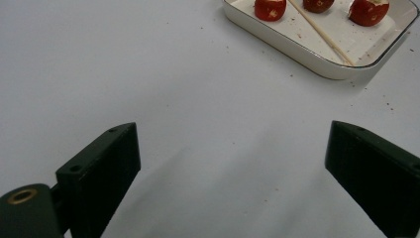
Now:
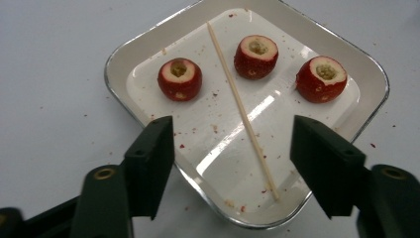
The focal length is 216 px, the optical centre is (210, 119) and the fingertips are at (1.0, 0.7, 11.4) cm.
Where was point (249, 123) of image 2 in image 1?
[322, 34]
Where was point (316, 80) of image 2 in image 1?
[368, 3]
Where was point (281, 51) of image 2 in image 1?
out of view
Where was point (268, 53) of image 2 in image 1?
out of view
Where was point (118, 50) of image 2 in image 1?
out of view
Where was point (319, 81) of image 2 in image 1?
[370, 4]
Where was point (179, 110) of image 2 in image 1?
[270, 26]
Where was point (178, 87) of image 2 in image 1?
[275, 5]
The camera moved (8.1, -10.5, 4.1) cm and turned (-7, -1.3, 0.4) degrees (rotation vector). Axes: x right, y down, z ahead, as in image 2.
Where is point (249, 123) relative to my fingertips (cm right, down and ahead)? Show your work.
In image 1: (322, 34)
Lens distortion: small
Without the rotation = (322, 34) rotated by (7, 1.3, -0.4) degrees = (334, 0)
Shift in y = 0 - 123 = -123 px
Pixels from centre = 0 - 119 = -119 px
Depth = (focal length × move down - pixels from centre × move ahead) / shift = (216 × (-10.5) - (-119) × 4.1) / (-123) = (-2268 - (-487.9)) / (-123) = -1780.1 / (-123) = 14.5 cm
Right of the camera = (x - centre x) × depth / focal length = (249 - 210) × 14.5 / 216 = 2.6 cm
Down from the camera = (y - centre y) × depth / focal length = (123 - 119) × 14.5 / 216 = 0.3 cm
From the fingertips = (right, down, depth) - fingertips = (2.6, 0.3, 14.5) - (1.0, 0.7, 11.4) = (1.6, -0.4, 3.1) cm
Would the fingertips close on that exact spot? no
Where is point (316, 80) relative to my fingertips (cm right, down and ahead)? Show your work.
In image 1: (368, 3)
Lens distortion: small
Without the rotation = (368, 3) rotated by (7, 1.3, -0.4) degrees = (388, -37)
Shift in y = -37 - 80 = -117 px
Pixels from centre = -37 - 119 = -156 px
Depth = (focal length × move down - pixels from centre × move ahead) / shift = (216 × (-10.5) - (-156) × 4.1) / (-117) = (-2268 - (-639.6)) / (-117) = -1628.4 / (-117) = 13.9 cm
Right of the camera = (x - centre x) × depth / focal length = (316 - 210) × 13.9 / 216 = 6.8 cm
Down from the camera = (y - centre y) × depth / focal length = (80 - 119) × 13.9 / 216 = -2.5 cm
From the fingertips = (right, down, depth) - fingertips = (6.8, -2.5, 13.9) - (1.0, 0.7, 11.4) = (5.8, -3.2, 2.5) cm
Would the fingertips close on that exact spot? no
